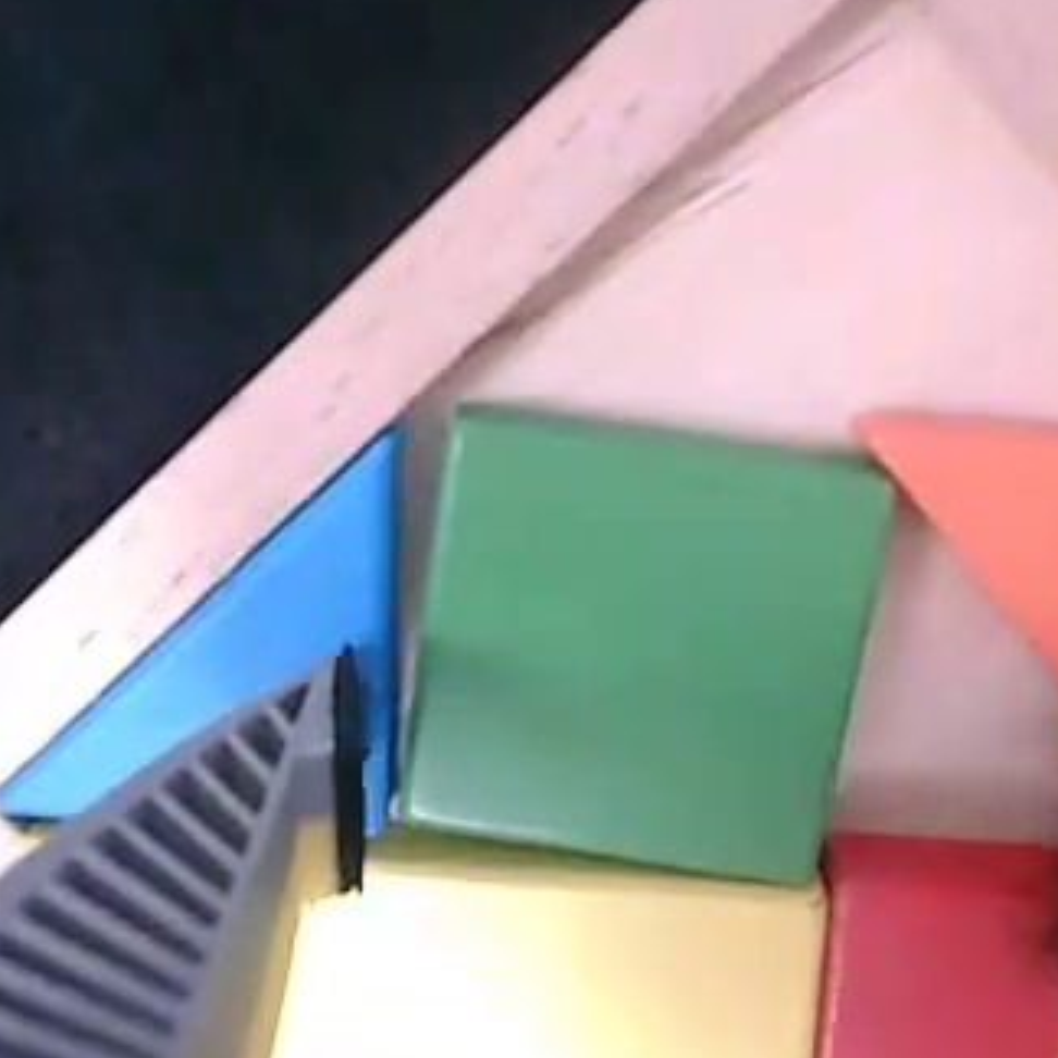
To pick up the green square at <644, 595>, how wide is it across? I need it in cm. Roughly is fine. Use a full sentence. The real-world width of the green square at <644, 595> is close to 4 centimetres.
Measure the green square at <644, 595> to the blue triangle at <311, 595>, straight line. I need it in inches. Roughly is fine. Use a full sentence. Measured point to point, the green square at <644, 595> and the blue triangle at <311, 595> are 1 inch apart.
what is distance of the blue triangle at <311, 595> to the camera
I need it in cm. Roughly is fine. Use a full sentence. The blue triangle at <311, 595> sits 12 centimetres from the camera.
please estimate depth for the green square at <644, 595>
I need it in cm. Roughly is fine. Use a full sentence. The green square at <644, 595> has a depth from the camera of 12 centimetres.
